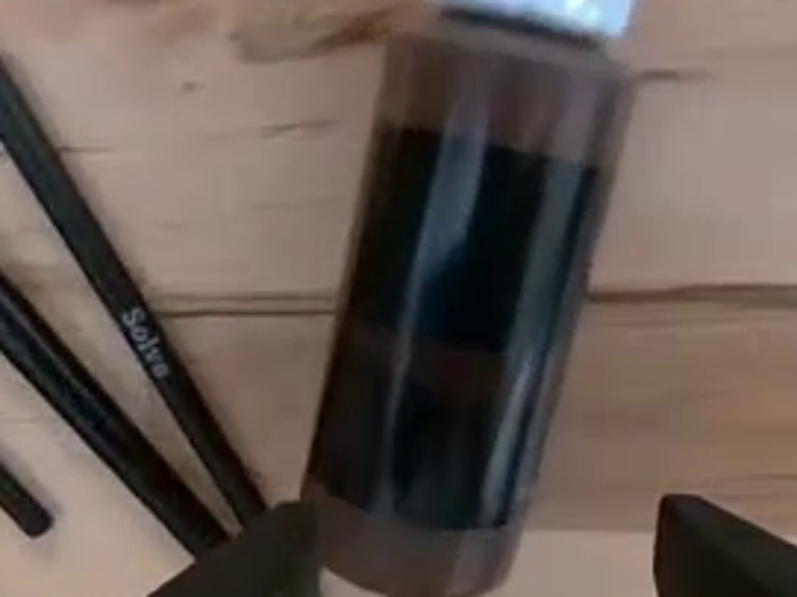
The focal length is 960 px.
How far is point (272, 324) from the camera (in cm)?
16.1
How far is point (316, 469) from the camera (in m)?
0.134
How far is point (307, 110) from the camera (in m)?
0.151
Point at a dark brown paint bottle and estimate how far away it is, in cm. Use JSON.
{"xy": [466, 280], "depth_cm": 12.0}
